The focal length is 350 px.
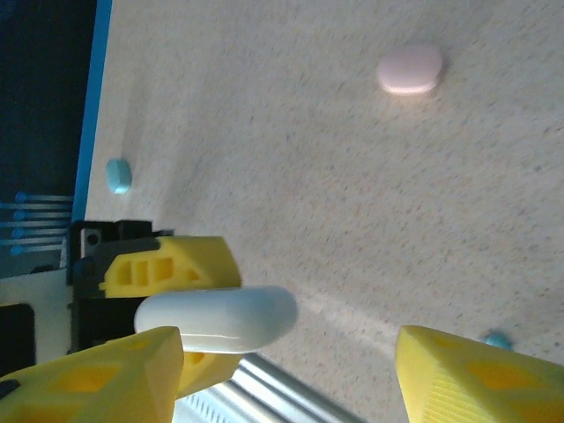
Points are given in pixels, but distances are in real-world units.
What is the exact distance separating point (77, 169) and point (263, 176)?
0.519m

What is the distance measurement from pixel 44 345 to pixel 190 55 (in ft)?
1.535

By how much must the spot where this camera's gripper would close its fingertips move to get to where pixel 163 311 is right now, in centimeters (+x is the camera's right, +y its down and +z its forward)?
(-4.5, 0.1, 3.4)

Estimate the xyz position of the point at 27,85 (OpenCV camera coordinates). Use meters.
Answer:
(-0.475, -0.240, 0.635)

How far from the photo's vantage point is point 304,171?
409 mm

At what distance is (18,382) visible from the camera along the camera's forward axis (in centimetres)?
6.3

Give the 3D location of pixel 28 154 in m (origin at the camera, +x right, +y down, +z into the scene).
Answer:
(-0.495, -0.117, 0.663)

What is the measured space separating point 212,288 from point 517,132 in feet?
0.958

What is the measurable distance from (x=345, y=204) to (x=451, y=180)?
0.109 m

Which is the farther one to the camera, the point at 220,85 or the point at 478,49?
the point at 220,85

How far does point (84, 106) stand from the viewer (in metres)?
0.720

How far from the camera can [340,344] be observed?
1.260 ft

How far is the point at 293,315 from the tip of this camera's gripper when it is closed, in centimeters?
3.5

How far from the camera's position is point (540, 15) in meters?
0.282

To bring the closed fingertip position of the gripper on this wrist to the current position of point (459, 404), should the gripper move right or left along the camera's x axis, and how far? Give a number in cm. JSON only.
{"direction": "right", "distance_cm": 3.0}

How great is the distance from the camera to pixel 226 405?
18.96 inches

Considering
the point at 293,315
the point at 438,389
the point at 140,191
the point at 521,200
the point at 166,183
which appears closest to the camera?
the point at 438,389

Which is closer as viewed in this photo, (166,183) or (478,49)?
(478,49)

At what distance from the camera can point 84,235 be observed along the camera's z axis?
18.1 cm

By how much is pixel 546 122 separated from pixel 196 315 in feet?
1.031

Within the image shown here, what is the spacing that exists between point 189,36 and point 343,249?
39.8 cm

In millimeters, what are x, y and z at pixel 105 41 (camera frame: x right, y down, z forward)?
(-345, -336, 662)

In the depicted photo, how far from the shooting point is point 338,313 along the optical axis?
385 mm

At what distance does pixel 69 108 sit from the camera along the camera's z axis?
699mm

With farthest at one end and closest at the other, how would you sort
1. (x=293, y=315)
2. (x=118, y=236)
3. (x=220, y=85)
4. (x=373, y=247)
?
(x=220, y=85) > (x=373, y=247) > (x=118, y=236) > (x=293, y=315)

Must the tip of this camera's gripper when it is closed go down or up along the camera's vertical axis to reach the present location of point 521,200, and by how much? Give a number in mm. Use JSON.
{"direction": "up", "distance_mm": 47}
